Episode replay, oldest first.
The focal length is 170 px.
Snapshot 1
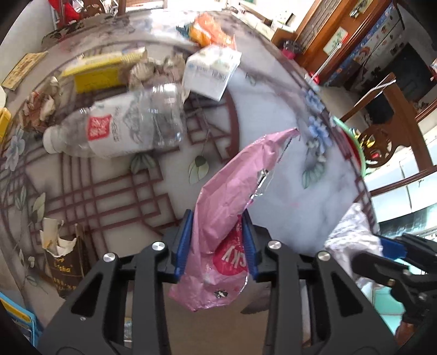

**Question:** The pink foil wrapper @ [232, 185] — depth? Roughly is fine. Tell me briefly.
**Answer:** Maybe 10 cm.

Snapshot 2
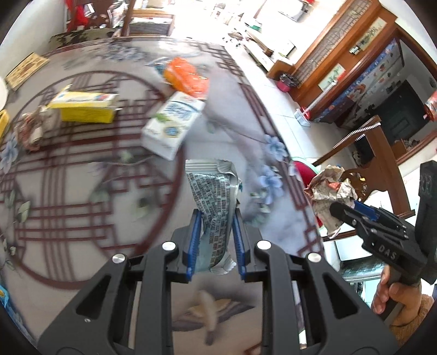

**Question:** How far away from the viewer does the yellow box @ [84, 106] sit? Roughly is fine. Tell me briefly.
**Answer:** It's about 17 cm away.

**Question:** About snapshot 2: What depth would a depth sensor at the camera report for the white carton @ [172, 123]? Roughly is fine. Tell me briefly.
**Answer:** Looks like 23 cm.

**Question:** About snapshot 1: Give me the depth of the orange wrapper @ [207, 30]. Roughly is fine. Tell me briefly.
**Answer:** Looks like 22 cm.

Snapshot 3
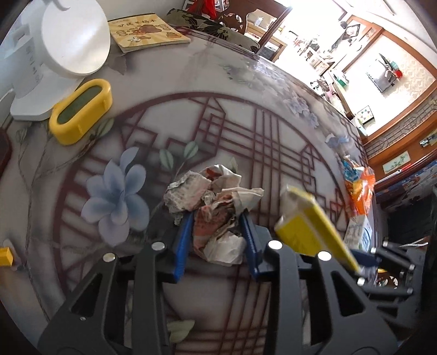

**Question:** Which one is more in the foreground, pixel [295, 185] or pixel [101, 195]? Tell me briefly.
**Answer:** The closer one is pixel [101, 195].

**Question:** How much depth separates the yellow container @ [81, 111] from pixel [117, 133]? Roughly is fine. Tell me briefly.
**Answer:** Just about 4 cm.

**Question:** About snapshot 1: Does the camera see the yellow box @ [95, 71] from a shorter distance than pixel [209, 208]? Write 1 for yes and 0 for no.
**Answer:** 0

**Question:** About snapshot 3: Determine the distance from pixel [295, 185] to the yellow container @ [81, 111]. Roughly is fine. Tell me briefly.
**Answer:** 28 cm or so.

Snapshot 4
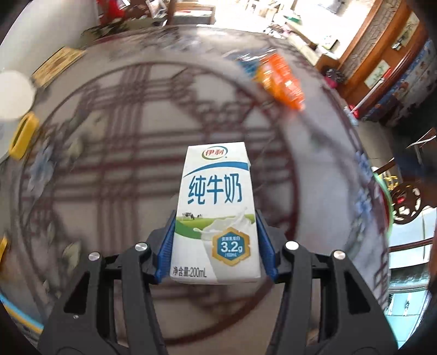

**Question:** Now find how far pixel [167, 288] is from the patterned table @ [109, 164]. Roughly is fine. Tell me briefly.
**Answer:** Somewhere around 15 cm.

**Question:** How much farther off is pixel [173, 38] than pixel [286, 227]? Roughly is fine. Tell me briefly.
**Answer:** Around 13 cm, I think.

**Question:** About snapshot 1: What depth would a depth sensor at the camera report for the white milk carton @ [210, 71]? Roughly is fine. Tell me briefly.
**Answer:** Somewhere near 16 cm.

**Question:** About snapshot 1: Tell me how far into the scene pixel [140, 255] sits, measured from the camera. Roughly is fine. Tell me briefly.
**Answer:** Looks like 7 cm.

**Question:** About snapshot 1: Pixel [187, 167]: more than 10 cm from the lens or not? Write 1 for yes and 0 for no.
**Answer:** 1

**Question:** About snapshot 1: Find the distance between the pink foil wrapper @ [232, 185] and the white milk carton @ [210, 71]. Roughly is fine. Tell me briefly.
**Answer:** 13 cm

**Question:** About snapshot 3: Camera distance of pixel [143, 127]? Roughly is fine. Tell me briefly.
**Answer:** Around 17 cm.

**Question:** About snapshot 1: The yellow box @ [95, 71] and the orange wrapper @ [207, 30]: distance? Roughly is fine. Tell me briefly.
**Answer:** It's about 20 cm.

